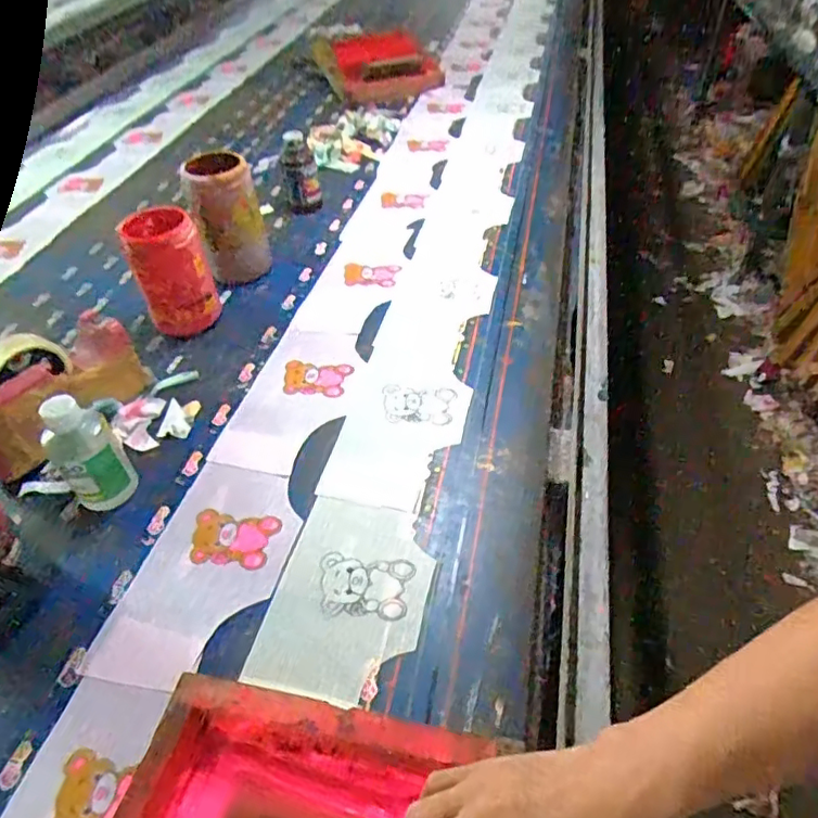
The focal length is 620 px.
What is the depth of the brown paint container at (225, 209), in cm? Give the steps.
Edge pixels: (208, 151), (245, 284)
Real span ~ 20.0 cm
Span in pixels = sqrt((245 - 208)**2 + (284 - 151)**2) = 138 px
Depth = focal length * real span / span in pixels = 620 * 20.0 / 138 = 89.9 cm
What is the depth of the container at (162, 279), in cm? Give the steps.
Edge pixels: (148, 207), (195, 334)
Real span ~ 18.1 cm
Span in pixels = sqrt((195 - 148)**2 + (334 - 207)**2) = 135 px
Depth = focal length * real span / span in pixels = 620 * 18.1 / 135 = 83.1 cm
